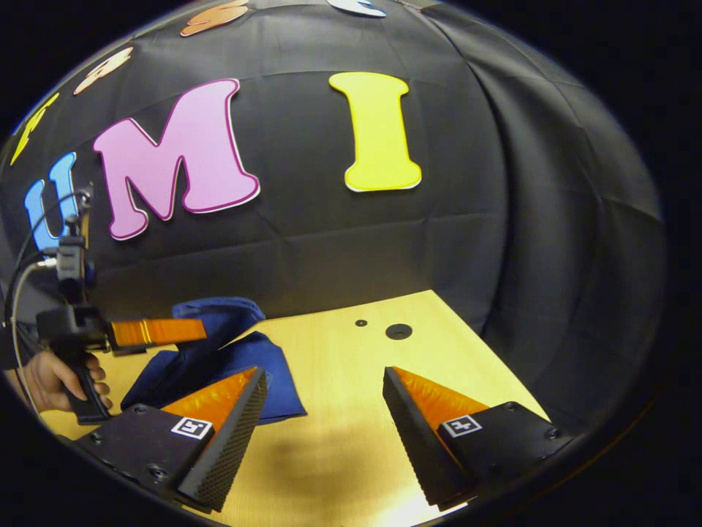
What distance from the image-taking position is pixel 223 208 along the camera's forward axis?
1.239 feet

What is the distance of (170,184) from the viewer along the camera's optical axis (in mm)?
328

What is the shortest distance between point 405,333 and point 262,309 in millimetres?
320

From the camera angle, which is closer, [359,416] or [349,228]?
[359,416]

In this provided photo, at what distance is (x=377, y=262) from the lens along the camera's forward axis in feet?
1.66

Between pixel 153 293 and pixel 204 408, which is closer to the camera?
pixel 204 408

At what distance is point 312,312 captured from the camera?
53.7 cm

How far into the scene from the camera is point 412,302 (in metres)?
0.53

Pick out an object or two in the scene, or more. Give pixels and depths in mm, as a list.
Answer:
- wooden table (345, 351): 407 mm

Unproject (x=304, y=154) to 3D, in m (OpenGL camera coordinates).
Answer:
(-0.078, 0.228, -0.384)

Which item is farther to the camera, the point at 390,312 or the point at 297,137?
the point at 390,312

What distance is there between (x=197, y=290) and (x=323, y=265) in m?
0.29

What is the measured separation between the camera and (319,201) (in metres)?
0.42

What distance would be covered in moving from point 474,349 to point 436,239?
0.28 metres

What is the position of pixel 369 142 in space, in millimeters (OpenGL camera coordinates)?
(44, 264, -401)

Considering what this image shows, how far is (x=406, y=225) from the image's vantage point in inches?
19.09

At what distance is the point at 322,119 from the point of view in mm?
365

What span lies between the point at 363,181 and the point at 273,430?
499 mm
